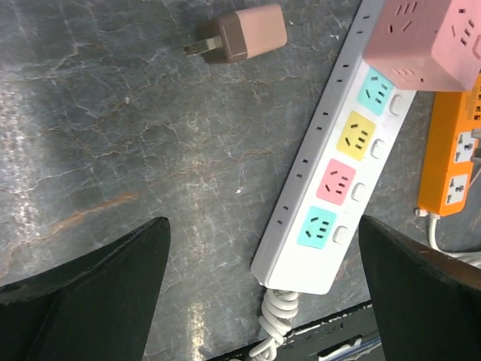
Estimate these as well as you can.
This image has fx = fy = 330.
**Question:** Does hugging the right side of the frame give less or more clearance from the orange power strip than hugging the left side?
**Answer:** less

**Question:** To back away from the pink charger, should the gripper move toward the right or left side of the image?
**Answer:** left

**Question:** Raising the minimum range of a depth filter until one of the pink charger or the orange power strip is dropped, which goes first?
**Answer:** the pink charger

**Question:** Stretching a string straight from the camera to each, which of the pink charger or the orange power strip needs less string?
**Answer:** the pink charger

